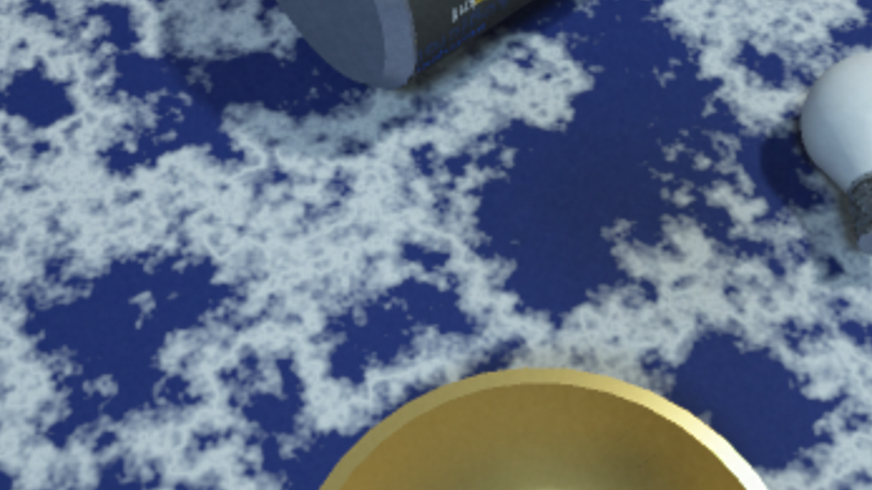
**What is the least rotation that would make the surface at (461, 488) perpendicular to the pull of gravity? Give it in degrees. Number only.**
43

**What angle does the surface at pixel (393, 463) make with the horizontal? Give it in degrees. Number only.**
62

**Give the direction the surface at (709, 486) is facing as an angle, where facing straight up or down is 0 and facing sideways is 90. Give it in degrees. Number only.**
62

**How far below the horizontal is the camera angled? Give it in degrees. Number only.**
61

